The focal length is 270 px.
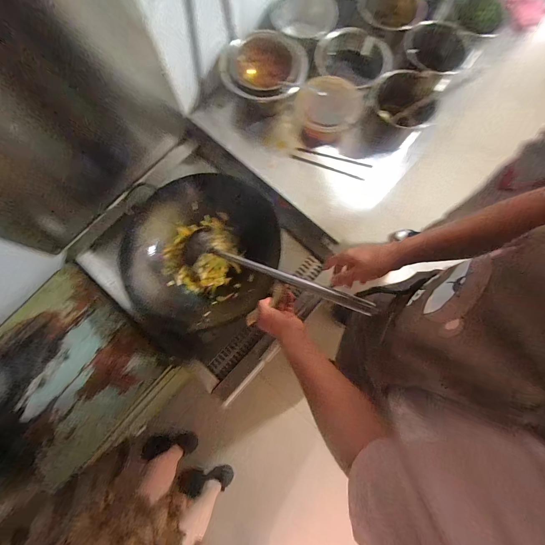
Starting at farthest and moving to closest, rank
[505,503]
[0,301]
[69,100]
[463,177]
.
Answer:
1. [463,177]
2. [69,100]
3. [0,301]
4. [505,503]

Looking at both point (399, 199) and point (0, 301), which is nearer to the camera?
point (0, 301)

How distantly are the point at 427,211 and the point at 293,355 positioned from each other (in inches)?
75.85

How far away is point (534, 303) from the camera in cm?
22.5

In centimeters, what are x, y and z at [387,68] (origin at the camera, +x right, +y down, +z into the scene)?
(35.8, -63.3, 83.5)

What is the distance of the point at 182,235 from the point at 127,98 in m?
0.526

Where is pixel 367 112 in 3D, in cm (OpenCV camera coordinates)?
(28.6, -48.2, 80.9)

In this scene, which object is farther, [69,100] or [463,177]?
[463,177]

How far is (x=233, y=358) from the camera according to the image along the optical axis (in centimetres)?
80.6

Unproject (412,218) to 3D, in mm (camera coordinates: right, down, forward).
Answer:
(1047, -407, 2016)

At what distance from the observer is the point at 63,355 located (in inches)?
30.73

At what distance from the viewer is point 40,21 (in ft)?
2.457

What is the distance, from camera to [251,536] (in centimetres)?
136.5

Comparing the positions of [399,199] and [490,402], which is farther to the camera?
[399,199]

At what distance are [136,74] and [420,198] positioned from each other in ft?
6.102

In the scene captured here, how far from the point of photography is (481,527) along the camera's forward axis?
183 millimetres

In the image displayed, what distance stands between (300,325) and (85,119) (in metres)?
0.974

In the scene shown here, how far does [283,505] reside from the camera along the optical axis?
4.952 feet

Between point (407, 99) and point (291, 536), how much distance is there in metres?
2.044

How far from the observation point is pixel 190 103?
2.616ft

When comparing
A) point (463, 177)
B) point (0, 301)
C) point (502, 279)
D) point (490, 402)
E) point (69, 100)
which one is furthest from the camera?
point (463, 177)

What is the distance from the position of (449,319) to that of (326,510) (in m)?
1.804

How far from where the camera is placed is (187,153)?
34.50 inches
